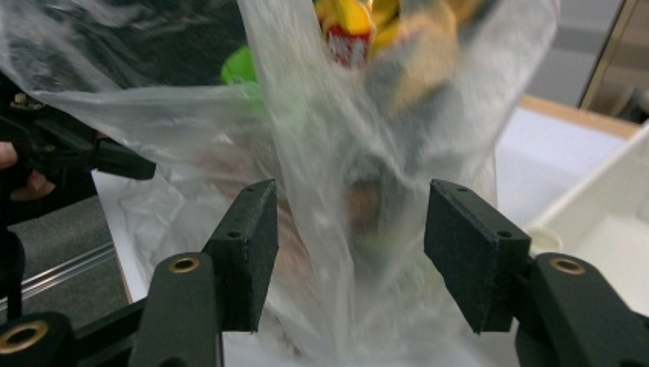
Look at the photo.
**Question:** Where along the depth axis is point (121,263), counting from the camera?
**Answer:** Looks like 10.9 inches.

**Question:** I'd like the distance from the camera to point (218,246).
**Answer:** 2.8 inches.

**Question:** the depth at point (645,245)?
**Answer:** Its depth is about 9.9 inches.

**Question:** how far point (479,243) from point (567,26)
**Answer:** Estimated: 58.3 inches.

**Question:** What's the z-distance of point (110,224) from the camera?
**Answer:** Close to 12.4 inches.

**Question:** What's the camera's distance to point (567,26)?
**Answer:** I'd say 45.9 inches.

